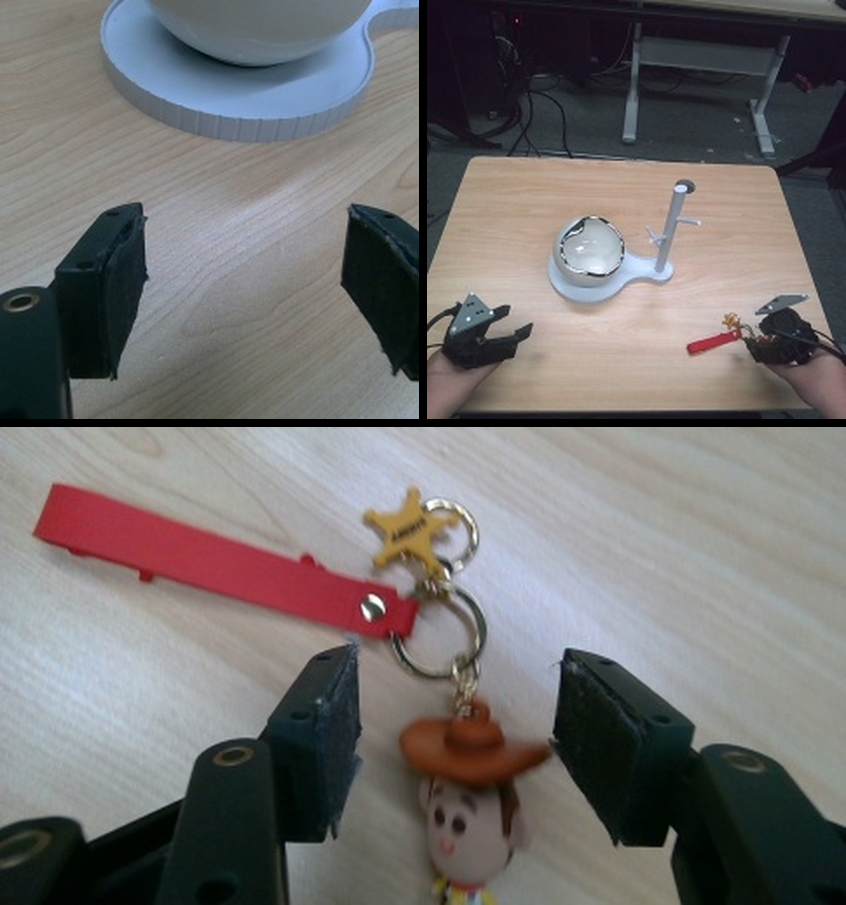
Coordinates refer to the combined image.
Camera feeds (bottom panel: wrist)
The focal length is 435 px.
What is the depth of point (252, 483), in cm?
13.8
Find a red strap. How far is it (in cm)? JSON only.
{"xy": [220, 567], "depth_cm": 12.8}
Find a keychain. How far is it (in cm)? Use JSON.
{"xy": [453, 756], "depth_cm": 12.0}
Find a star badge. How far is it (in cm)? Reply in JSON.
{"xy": [407, 527], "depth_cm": 14.0}
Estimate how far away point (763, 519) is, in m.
0.161
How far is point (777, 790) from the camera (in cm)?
6.1
